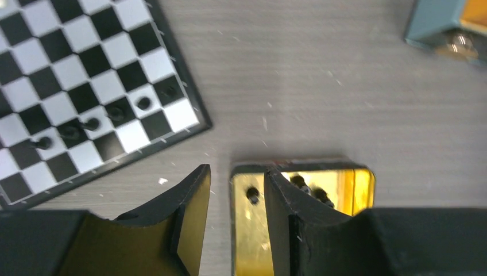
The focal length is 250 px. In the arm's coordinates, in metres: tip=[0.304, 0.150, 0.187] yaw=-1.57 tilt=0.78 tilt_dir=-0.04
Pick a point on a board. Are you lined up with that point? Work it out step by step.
Board: at (102, 103)
Going straight down, the gripper lands at: (232, 142)
Offset right in the image ~ -0.153 m
Offset up in the image ~ 0.048 m
Image right, in the arm's axes = (cos(yaw), sin(yaw)) = (cos(-1.57), sin(-1.57)) = (0.001, -1.000)
Image up, in the arm's axes = (-sin(yaw), cos(yaw)) = (1.000, 0.001)
Move = offset right * image right + offset up * image up = -0.153 * (0.001, -1.000) + 0.048 * (1.000, 0.001) = (0.048, 0.153) m
Goal = tip + move = (0.304, 0.150) + (0.048, 0.153) = (0.352, 0.303) m
Distance to move = sqrt(0.048**2 + 0.153**2) = 0.160 m
Lined up (within 0.02 m)? 0.160 >= 0.02, so no
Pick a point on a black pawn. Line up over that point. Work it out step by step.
Black pawn: at (43, 144)
Going straight down, the gripper lands at: (232, 142)
Offset right in the image ~ -0.224 m
Offset up in the image ~ 0.001 m
Image right, in the arm's axes = (cos(yaw), sin(yaw)) = (cos(-1.57), sin(-1.57)) = (0.001, -1.000)
Image up, in the arm's axes = (-sin(yaw), cos(yaw)) = (1.000, 0.001)
Move = offset right * image right + offset up * image up = -0.224 * (0.001, -1.000) + 0.001 * (1.000, 0.001) = (0.001, 0.224) m
Goal = tip + move = (0.304, 0.150) + (0.001, 0.224) = (0.305, 0.374) m
Distance to move = sqrt(0.001**2 + 0.224**2) = 0.224 m
Already lined up (within 0.02 m)? 0.224 >= 0.02, so no
